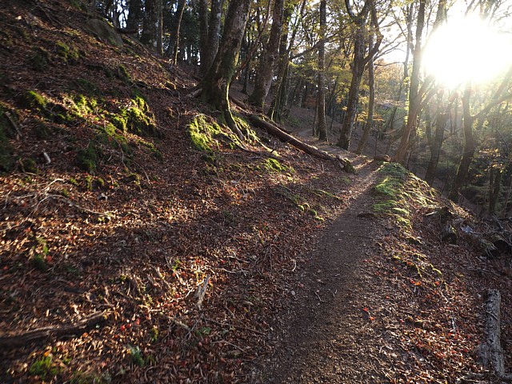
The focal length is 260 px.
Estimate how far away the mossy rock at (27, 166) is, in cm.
359.6
